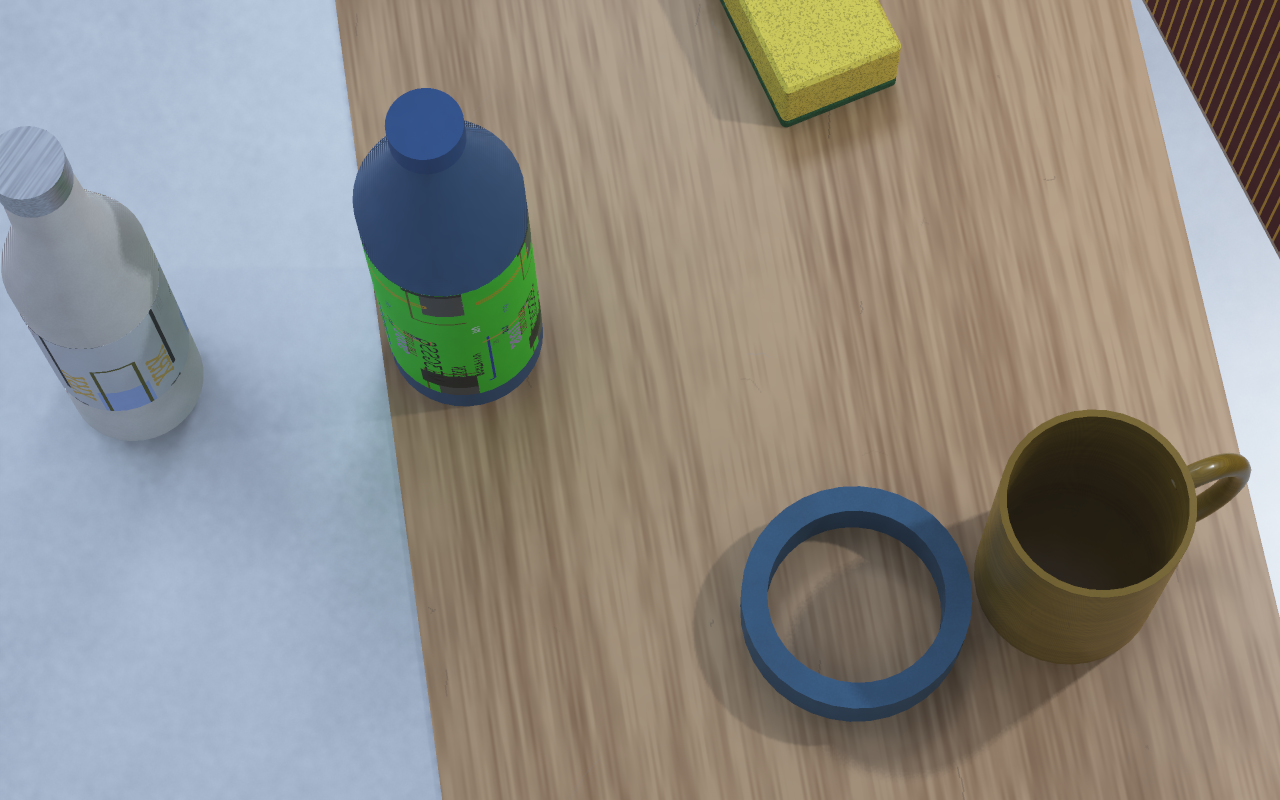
### The bottle seen at (449, 252) is how far from the mug seen at (1091, 532) in m? Answer in a sentence.
Measured in 3D, the distance from the mug seen at (1091, 532) to the bottle seen at (449, 252) is 0.32 meters.

### Is the bottle seen at (449, 252) out past 0.69 meters from the camera?
yes

### Say the depth of the mug seen at (1091, 532). Answer in m. Answer in a sentence.
The distance between the camera and the mug seen at (1091, 532) comes out to 1.23 meters.

### Say the depth of pixel (118, 394). Answer in m. Answer in a sentence.
The distance between the lens and pixel (118, 394) is 1.21 meters.

